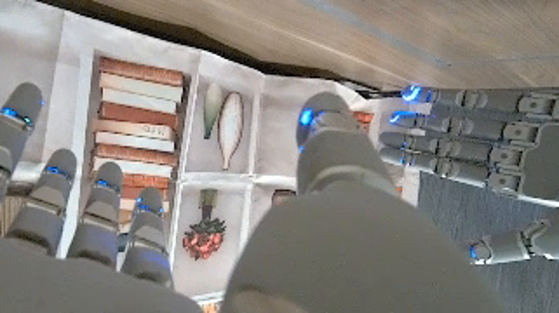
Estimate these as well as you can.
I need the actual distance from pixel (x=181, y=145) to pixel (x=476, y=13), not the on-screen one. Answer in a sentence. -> Pixel (x=476, y=13) lies at a distance from pixel (x=181, y=145) of about 37.5 centimetres.
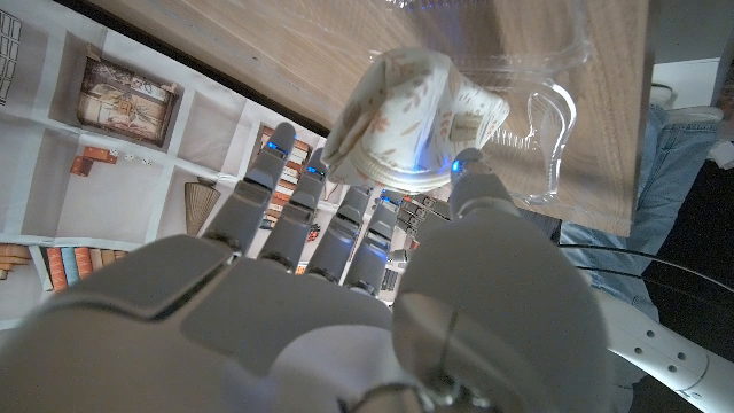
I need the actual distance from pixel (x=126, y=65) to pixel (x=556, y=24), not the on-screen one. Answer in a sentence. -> Pixel (x=556, y=24) lies at a distance from pixel (x=126, y=65) of about 67.6 centimetres.
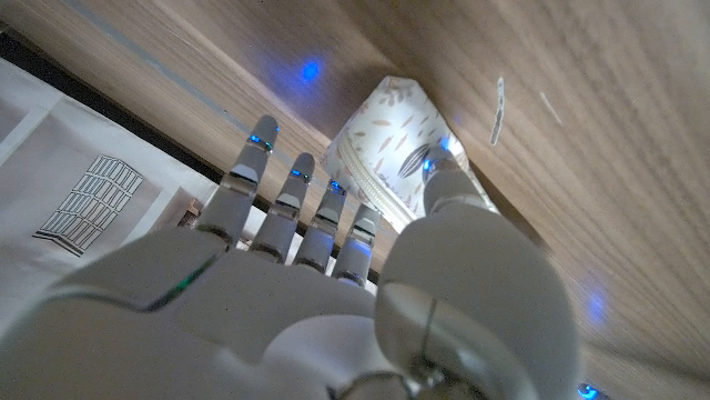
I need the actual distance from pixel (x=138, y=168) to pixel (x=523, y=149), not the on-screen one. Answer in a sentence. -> Pixel (x=523, y=149) lies at a distance from pixel (x=138, y=168) of about 49.9 centimetres.
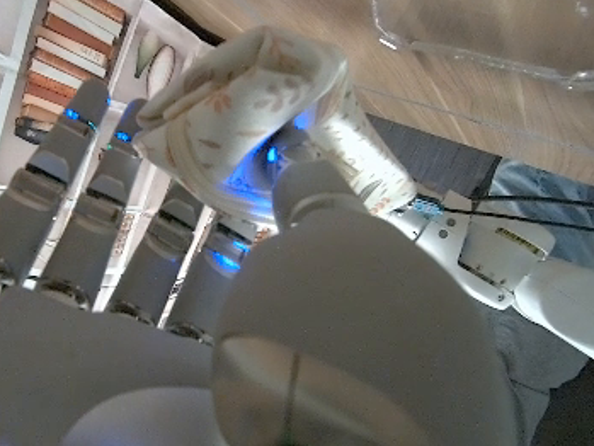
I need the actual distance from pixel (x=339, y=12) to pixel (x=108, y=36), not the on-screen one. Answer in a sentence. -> Pixel (x=108, y=36) lies at a distance from pixel (x=339, y=12) of about 40.2 centimetres.
